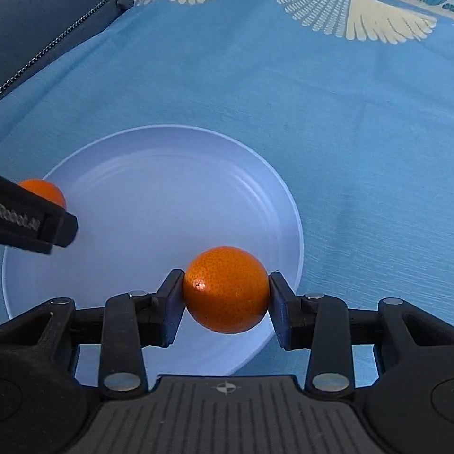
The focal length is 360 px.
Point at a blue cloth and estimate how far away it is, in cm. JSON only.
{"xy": [382, 143], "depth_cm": 27.6}
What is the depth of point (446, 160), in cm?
26.0
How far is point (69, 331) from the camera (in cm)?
8.0
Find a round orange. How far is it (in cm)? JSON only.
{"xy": [227, 292], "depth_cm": 11.9}
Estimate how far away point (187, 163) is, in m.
0.260
